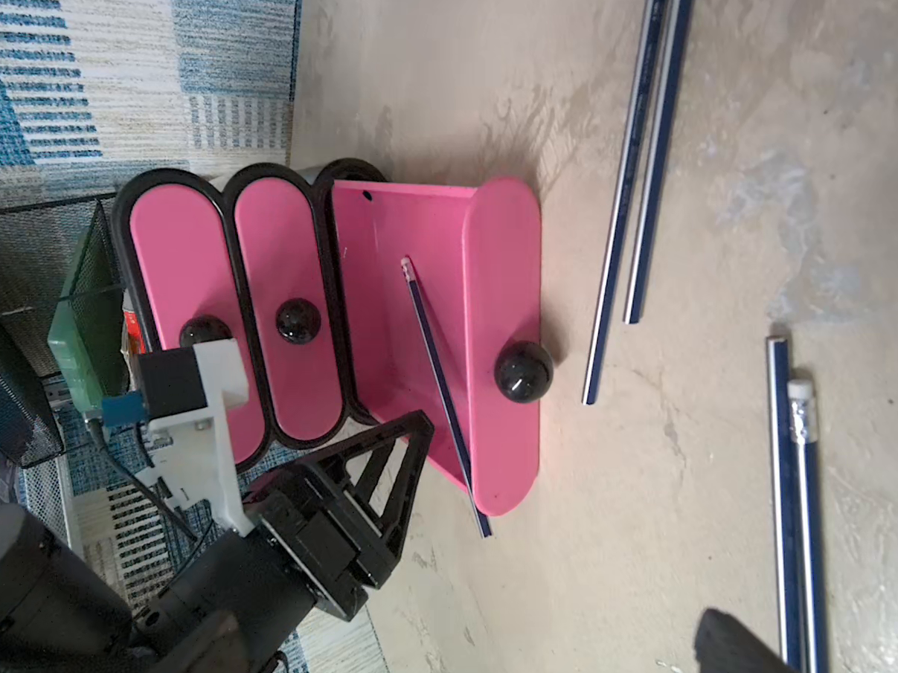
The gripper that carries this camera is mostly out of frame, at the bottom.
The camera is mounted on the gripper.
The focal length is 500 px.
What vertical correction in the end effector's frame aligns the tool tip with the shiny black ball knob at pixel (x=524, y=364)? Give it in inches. down 1.0
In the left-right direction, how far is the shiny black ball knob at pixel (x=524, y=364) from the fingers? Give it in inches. right 1.0
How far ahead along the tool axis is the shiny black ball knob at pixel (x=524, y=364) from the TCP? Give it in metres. 0.165
